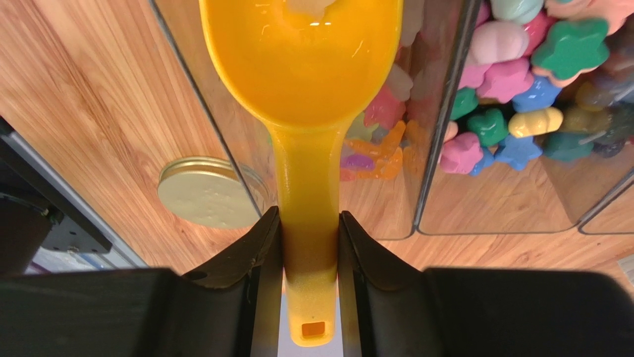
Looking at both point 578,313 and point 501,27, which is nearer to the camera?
point 578,313

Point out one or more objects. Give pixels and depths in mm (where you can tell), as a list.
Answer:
- candies (513, 82): 145 mm
- yellow scoop (301, 59)

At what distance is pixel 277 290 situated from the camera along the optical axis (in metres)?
0.099

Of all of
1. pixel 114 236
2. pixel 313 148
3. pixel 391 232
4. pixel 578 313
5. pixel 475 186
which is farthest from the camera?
pixel 114 236

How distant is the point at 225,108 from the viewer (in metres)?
0.185

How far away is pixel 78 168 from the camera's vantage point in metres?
0.239

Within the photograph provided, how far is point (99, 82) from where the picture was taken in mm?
174

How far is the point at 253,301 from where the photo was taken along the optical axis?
62 millimetres

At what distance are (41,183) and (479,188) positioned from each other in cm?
33.9

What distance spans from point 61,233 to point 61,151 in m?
0.143

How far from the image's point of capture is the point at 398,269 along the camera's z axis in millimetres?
77

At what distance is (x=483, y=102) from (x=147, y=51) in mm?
177

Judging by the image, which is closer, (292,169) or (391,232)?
(292,169)

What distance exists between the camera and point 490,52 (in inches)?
4.84

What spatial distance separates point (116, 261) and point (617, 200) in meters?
0.503

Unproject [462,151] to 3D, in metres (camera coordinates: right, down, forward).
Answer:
(0.080, -0.014, 0.171)

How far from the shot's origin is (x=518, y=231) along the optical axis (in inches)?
11.38

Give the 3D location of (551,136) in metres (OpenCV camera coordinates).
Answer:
(0.132, -0.023, 0.175)
